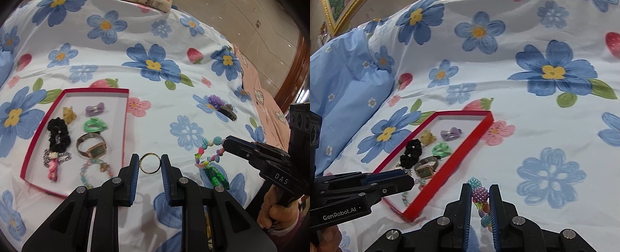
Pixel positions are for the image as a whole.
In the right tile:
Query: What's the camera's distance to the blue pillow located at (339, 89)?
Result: It's 74.4 centimetres away.
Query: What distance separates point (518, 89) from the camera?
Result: I'd say 45.4 centimetres.
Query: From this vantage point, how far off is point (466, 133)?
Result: It's 39.7 centimetres away.
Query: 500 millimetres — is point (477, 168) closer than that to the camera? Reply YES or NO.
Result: YES
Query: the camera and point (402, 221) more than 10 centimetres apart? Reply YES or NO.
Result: YES
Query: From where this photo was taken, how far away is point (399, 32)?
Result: 66.0 centimetres, roughly.
